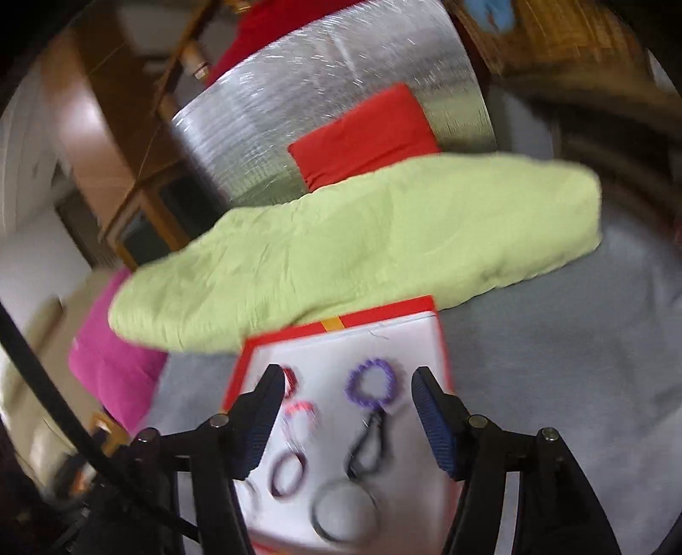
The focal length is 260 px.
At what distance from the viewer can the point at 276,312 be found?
12.99 inches

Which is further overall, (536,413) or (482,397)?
(482,397)

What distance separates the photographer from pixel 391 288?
0.975 feet

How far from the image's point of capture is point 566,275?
0.235 metres

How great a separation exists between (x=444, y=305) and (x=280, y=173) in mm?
758

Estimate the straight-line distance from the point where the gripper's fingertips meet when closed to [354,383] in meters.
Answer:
0.146

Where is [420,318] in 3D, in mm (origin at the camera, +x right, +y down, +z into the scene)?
(83, 20, 283)

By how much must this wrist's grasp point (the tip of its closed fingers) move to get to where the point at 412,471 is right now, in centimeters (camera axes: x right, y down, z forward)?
(5.4, 10.4, 4.7)

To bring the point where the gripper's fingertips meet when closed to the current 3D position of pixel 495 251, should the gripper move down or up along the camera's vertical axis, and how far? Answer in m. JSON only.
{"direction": "up", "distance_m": 0.087}

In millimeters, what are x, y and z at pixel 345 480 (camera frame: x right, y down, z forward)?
(0, 158, 191)

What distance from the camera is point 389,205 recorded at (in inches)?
13.18

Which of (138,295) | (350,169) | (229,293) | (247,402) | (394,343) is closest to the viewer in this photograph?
(247,402)

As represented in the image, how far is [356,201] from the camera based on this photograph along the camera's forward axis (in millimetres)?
364

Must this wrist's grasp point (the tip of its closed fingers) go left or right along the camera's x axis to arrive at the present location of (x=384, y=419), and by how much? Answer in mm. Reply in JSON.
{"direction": "right", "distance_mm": 34}

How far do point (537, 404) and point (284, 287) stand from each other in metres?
0.310

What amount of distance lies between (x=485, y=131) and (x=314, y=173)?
1.769ft

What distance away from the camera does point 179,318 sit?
363mm

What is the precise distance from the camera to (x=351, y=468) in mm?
196

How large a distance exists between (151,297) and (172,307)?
77 mm

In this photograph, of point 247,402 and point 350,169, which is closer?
point 247,402

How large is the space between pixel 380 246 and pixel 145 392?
0.562m

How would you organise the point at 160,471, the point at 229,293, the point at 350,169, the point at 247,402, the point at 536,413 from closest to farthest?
the point at 160,471
the point at 247,402
the point at 536,413
the point at 229,293
the point at 350,169

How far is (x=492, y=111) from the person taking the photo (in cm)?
55.1

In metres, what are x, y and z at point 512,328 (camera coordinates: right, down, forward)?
(0.174, 0.030, 0.232)

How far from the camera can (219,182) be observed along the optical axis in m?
0.822

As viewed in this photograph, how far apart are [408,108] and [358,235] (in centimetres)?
50.9

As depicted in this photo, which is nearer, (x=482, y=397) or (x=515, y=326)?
(x=482, y=397)
